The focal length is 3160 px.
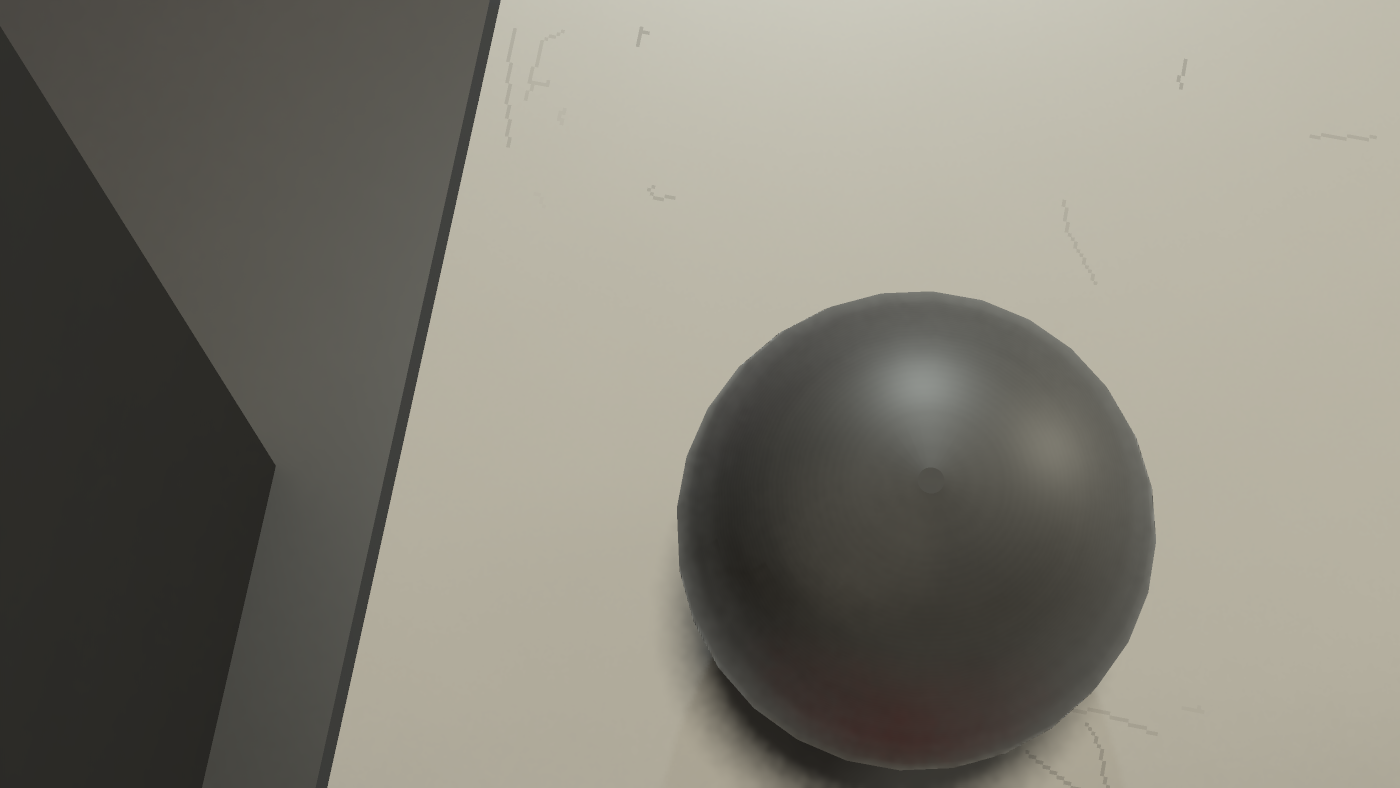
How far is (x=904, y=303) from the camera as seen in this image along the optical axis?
1.412 feet

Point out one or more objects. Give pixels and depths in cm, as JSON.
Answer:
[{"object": "ball", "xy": [915, 530], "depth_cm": 40.8}]

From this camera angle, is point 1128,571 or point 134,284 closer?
point 1128,571

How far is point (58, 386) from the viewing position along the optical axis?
1014 mm

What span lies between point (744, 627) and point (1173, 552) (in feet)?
0.28

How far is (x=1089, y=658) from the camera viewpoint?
0.42 metres

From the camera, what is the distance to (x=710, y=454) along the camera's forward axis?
42.9 centimetres

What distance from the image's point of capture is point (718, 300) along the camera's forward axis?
0.48 m

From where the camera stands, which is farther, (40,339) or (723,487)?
(40,339)

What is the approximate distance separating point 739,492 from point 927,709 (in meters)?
0.04

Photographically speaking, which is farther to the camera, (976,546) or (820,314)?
(820,314)

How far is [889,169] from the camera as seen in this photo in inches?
19.25

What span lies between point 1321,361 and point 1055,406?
0.259ft

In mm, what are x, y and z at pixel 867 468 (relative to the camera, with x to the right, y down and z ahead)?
(22, 10, 411)

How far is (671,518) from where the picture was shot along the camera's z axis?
0.48 m

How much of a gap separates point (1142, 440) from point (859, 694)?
0.08 m

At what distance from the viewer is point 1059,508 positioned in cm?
41.3

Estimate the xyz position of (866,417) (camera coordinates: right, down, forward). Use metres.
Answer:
(0.022, 0.003, 0.414)
